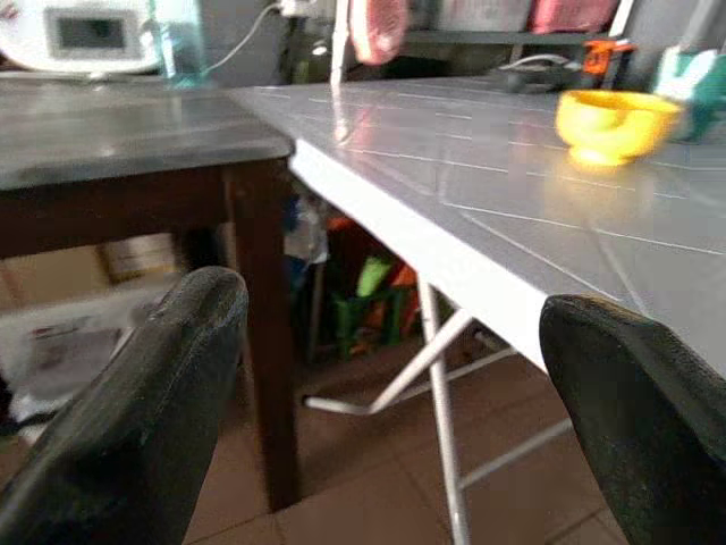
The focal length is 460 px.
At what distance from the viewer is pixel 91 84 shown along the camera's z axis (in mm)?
726

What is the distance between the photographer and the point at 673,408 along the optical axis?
6.3 centimetres

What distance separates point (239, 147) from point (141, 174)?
9.9cm

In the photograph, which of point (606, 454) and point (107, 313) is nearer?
point (606, 454)

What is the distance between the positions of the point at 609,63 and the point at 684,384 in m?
0.956

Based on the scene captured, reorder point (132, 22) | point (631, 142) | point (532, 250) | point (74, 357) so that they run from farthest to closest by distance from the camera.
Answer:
1. point (74, 357)
2. point (132, 22)
3. point (631, 142)
4. point (532, 250)

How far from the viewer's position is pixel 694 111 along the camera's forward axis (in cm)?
51.8

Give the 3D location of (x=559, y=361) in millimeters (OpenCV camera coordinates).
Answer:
(40, 18, 95)

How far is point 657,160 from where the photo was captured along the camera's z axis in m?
0.470

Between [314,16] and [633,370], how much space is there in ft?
3.024

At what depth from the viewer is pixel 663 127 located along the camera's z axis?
41.1 centimetres

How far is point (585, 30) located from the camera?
1.045 metres

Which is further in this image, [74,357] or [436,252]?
[74,357]

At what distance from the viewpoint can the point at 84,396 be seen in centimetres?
6.0

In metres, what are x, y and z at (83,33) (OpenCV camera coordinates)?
(-0.438, -0.369, 0.712)

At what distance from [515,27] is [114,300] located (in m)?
0.989

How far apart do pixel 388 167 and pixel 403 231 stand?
0.318 feet

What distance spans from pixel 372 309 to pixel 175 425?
41.30 inches

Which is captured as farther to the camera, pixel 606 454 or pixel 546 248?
pixel 546 248

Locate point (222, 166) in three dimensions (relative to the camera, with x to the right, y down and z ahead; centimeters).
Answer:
(-15.0, -11.0, 48.3)

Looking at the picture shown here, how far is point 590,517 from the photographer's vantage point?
89.2 cm

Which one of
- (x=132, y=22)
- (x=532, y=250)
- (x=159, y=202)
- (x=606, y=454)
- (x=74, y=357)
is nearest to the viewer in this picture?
(x=606, y=454)

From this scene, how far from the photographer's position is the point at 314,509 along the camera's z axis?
2.889 ft
